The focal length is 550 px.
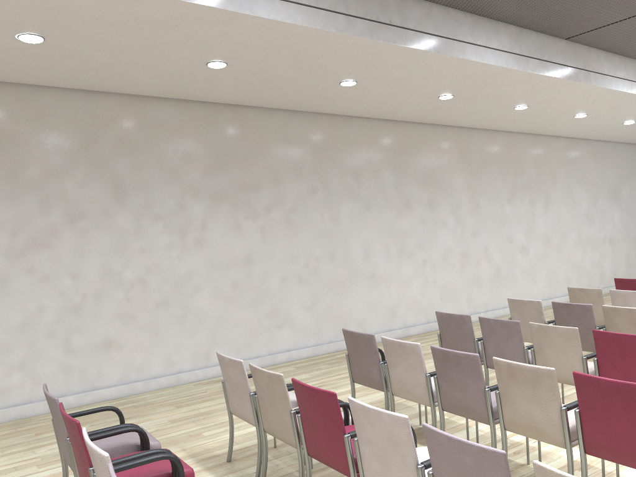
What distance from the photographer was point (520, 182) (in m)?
10.9

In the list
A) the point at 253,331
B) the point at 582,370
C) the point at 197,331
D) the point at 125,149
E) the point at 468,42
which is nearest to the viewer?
the point at 582,370

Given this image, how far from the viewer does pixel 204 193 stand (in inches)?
276

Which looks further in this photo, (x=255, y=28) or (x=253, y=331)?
(x=253, y=331)

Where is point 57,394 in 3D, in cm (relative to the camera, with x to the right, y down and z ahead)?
(-283, 168, 598)

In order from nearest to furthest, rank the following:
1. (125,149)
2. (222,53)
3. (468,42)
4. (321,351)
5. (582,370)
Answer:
(582,370) < (222,53) < (468,42) < (125,149) < (321,351)

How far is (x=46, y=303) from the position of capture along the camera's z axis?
19.5 feet

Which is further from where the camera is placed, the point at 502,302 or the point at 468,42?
the point at 502,302

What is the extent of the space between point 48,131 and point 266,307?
3405mm

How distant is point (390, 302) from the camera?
28.9ft

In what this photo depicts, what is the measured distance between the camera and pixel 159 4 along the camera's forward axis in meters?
4.02

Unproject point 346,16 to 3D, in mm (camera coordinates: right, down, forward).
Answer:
(249, -1963, 4858)

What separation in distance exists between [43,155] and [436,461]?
5.28m

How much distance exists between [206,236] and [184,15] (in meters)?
3.27

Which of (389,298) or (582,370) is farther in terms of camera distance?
(389,298)

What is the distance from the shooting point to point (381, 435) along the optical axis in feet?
9.05

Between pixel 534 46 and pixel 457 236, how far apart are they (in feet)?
13.0

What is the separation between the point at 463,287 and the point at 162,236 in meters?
5.54

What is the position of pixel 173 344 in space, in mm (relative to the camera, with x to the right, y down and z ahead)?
(-1766, 1289, 6736)

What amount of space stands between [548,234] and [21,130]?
9.69 m

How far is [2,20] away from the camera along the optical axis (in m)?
4.15

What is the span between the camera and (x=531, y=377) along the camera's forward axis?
341 centimetres

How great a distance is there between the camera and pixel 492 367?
527cm
